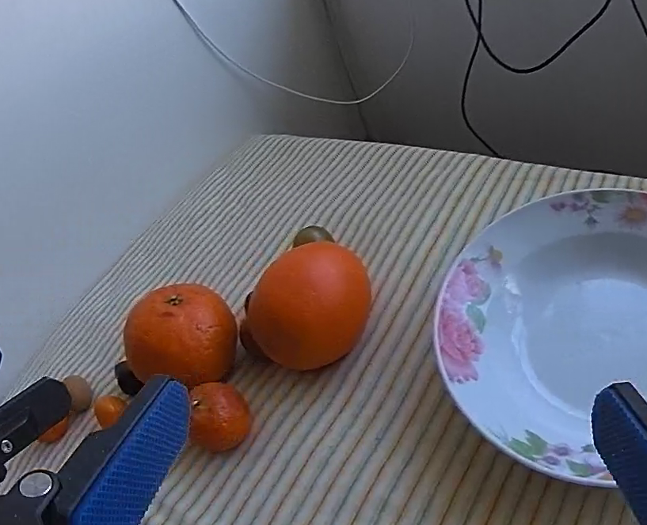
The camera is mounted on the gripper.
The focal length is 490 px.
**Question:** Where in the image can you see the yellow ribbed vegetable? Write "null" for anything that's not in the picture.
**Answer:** null

**Question:** Tell me which of the point at 576,165 and the point at 562,172 is more distant from the lens.
**Answer:** point at 576,165

**Question:** Point to the floral bowl. Write "null" for anything that's not in the picture.
**Answer:** 609,335

**Question:** Give me the range from the camera to the point at 306,362. (Unit: metres) Number only.
**Answer:** 0.269

